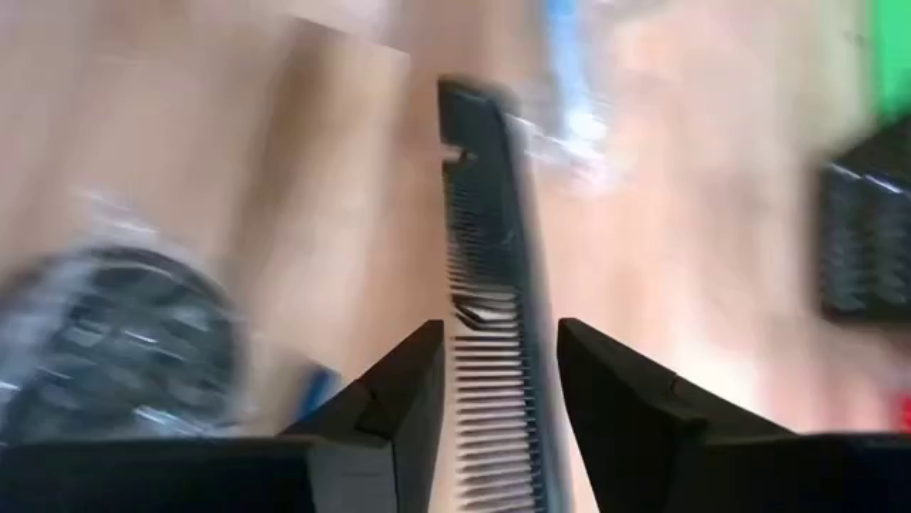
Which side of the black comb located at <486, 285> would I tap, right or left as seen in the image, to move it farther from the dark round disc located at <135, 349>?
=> Left.
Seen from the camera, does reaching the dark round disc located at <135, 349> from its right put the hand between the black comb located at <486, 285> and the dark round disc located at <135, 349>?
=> Yes.
